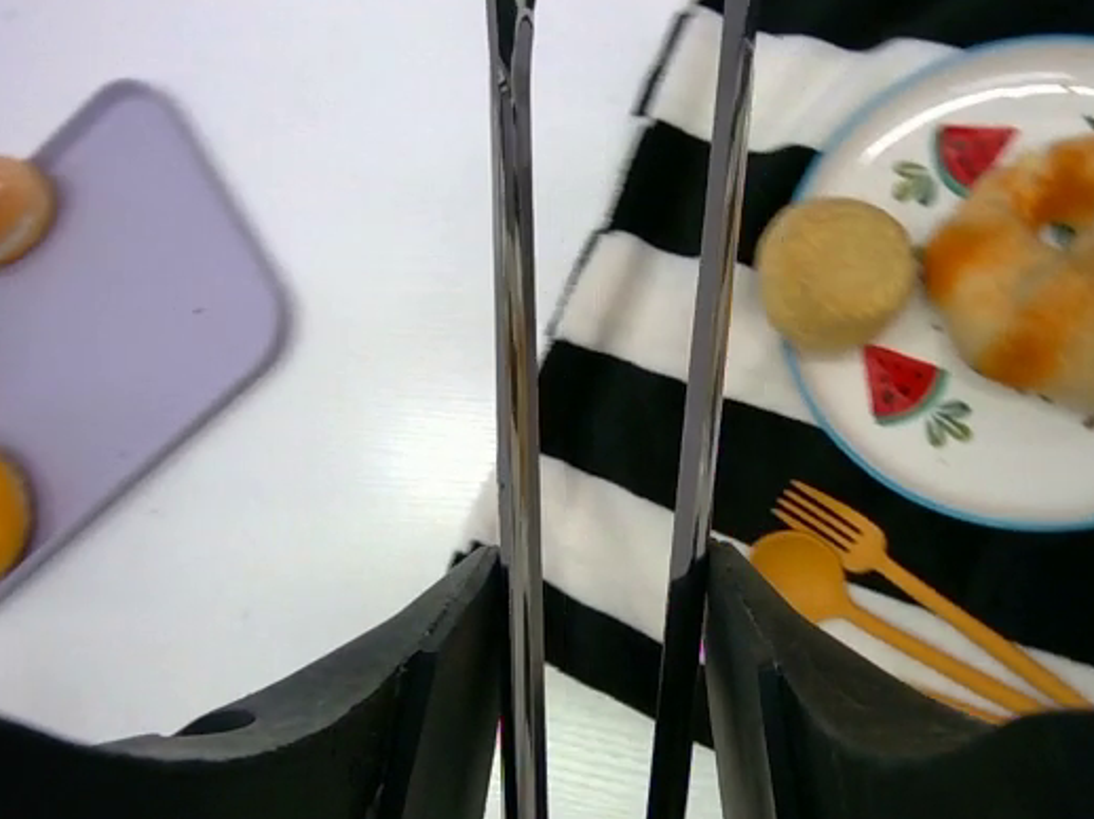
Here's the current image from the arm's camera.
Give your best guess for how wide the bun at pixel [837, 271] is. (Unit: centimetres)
Approximately 6.4 centimetres
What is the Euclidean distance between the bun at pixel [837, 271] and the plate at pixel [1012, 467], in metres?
Approximately 0.108 metres
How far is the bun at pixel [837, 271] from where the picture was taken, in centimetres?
Approximately 33.8 centimetres
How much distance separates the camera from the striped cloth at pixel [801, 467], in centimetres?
Approximately 36.4 centimetres
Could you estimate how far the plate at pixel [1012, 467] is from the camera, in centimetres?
Approximately 34.2 centimetres
